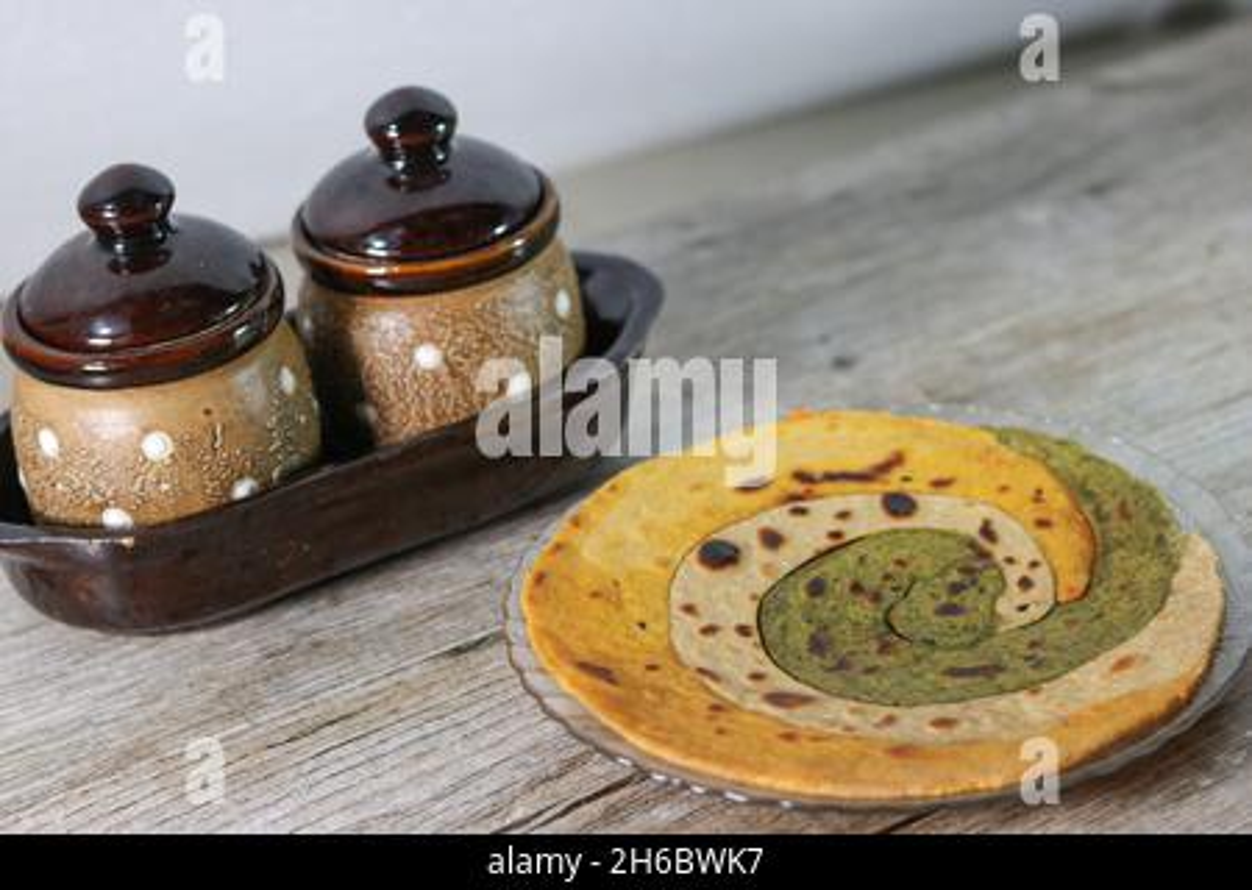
The lid of ceramic pot at 421,204 width in inches? -> Around 3.0 inches.
If you measured the paratha flatbread at 877,607 with a tape, what would you get along its longest side in inches? -> Around 7.6 inches.
I need the width of the pot with polka dots at 429,273. [inches] -> Around 3.2 inches.
What depth does the camera see the pot with polka dots at 429,273 at in inches? -> Around 31.1 inches.
